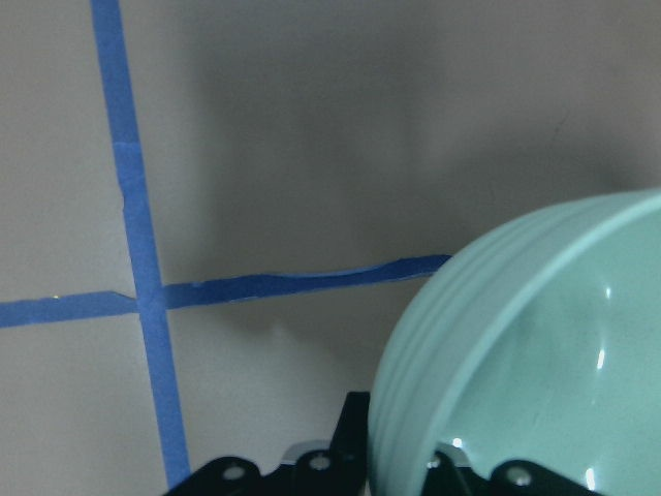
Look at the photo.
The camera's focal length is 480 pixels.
Looking through the camera, the surface at (46, 269) is about 7 inches away.
The estimated distance from the surface at (390, 128) to the surface at (518, 410) is 5 inches.
Measured from the camera, the surface at (462, 411) is 7 inches away.
From the viewpoint of this photo, the surface at (518, 410) is 7 inches away.
From where the picture was taken, the surface at (603, 411) is about 7 inches away.
The surface at (252, 184) appears at a camera distance of 7 inches.
The distance between the lens and the surface at (220, 265) is 7 inches.
The estimated depth of the surface at (390, 128) from the camera is 7 inches.
